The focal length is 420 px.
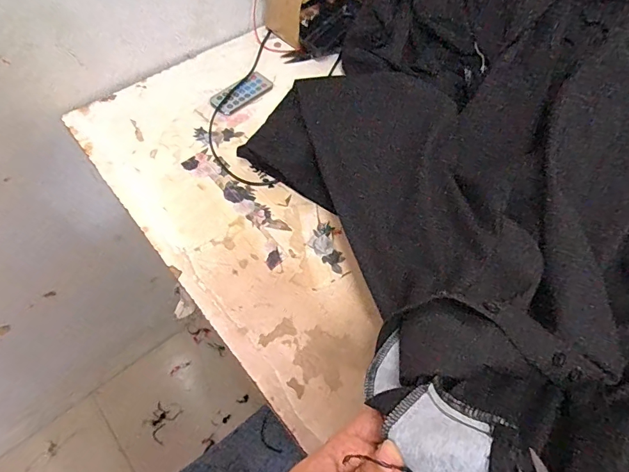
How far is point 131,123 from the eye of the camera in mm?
529

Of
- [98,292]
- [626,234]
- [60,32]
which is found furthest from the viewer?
[98,292]

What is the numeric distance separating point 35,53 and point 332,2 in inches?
15.38

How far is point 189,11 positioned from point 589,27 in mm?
516

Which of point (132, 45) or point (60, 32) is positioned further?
point (132, 45)

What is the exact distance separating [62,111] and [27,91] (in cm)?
4.6

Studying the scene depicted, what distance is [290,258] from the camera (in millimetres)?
447

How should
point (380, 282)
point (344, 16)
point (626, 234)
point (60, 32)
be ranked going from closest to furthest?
point (380, 282) < point (626, 234) < point (60, 32) < point (344, 16)

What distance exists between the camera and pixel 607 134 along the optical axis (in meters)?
0.45

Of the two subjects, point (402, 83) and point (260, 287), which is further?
point (402, 83)

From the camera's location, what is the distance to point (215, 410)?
42.40 inches

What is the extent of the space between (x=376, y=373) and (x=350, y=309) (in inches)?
6.15

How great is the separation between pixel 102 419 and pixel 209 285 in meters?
0.85

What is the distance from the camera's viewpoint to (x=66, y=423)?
103.1 centimetres

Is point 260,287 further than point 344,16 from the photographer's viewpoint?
No

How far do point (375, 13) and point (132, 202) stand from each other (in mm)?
422

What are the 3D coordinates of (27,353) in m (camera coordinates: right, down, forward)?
(-0.558, 0.229, 0.807)

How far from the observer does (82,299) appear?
80.4cm

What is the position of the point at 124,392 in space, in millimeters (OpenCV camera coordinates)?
(-486, 399, 1067)

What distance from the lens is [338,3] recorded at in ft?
1.99

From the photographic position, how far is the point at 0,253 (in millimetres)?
607

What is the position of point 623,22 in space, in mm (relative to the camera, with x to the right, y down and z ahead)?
(392, -271, 540)

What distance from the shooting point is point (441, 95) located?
20.73 inches
